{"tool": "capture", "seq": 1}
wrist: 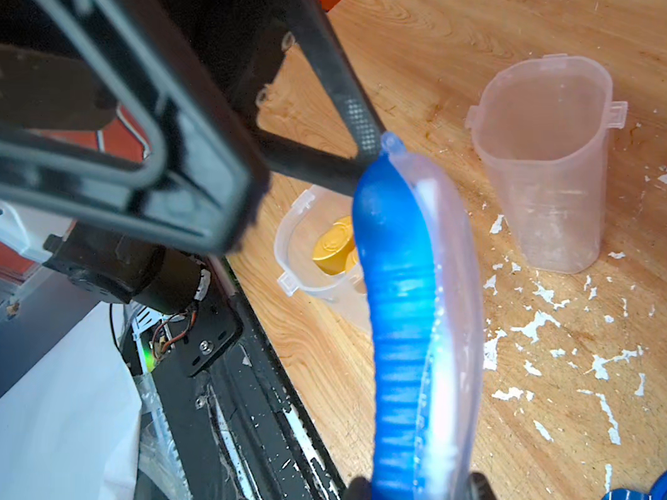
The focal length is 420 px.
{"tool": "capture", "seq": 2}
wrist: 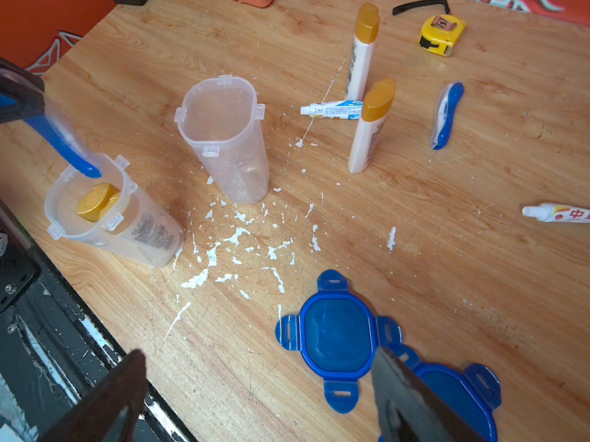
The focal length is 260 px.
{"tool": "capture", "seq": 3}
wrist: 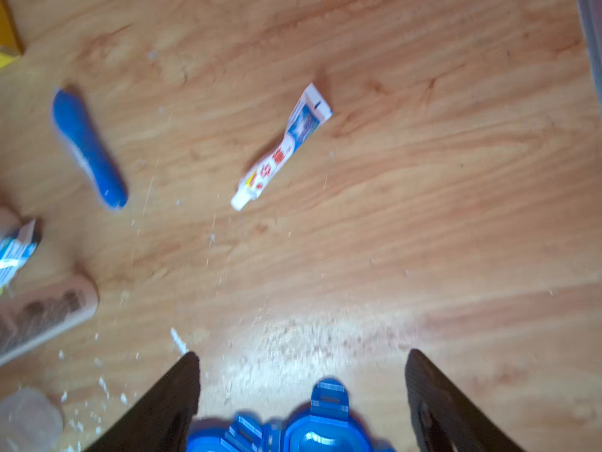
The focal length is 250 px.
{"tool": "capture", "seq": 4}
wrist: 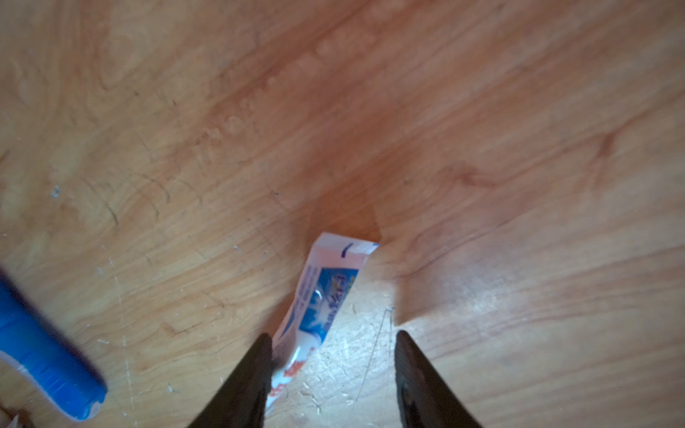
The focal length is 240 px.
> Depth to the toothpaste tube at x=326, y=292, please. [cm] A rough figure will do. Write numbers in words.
Nine centimetres.
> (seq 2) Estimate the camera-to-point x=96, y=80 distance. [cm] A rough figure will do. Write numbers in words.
Forty-seven centimetres.
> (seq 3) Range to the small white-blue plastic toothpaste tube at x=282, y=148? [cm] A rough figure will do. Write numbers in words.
Nineteen centimetres.
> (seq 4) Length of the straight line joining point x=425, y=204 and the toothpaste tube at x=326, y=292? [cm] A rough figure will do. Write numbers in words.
Five centimetres.
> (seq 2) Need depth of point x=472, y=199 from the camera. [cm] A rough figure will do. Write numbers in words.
Thirty-five centimetres.
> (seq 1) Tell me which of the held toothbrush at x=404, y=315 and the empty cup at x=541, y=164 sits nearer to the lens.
The held toothbrush.
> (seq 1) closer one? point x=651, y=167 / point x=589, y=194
Point x=589, y=194.
